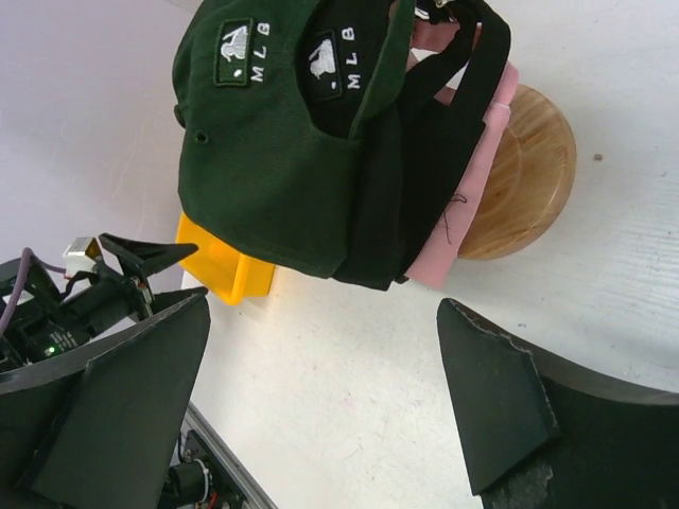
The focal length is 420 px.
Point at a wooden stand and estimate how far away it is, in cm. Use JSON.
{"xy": [532, 177], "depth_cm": 32.2}
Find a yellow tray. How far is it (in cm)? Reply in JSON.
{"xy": [218, 273], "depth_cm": 68.3}
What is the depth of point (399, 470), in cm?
41.4
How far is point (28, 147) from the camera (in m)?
0.680
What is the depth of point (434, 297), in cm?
40.3
